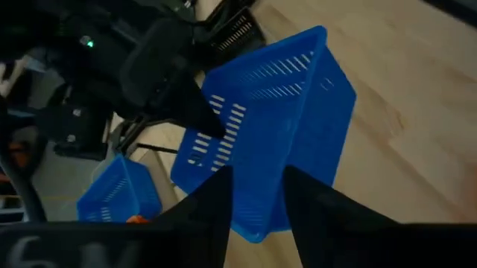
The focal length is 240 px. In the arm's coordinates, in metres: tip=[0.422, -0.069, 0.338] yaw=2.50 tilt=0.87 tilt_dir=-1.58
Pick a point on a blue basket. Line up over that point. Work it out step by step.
Blue basket: pixel (120, 197)
Where the gripper would land: (372, 202)
Offset right in the image ≈ -0.404 m
Offset up in the image ≈ 0.014 m
Image right, in the arm's axes = (cos(yaw), sin(yaw)) = (cos(2.50), sin(2.50)) = (-0.801, 0.598)
Image up, in the arm's axes = (-sin(yaw), cos(yaw)) = (-0.598, -0.801)
Move = offset right × image right + offset up × image up = -0.404 × (-0.801, 0.598) + 0.014 × (-0.598, -0.801) = (0.315, -0.253) m
New position = tip + move = (0.422, -0.069) + (0.315, -0.253) = (0.737, -0.322) m
Length of the move = √(0.315² + (-0.253)²) = 0.404 m
Lined up already (within 0.02 m)? 0.404 ≥ 0.02, so no
